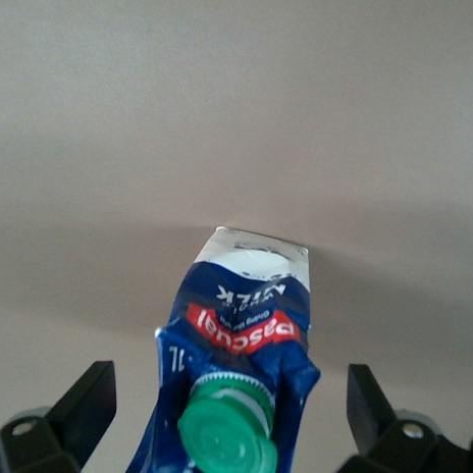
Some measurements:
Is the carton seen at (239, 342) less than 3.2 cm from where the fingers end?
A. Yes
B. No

A. Yes

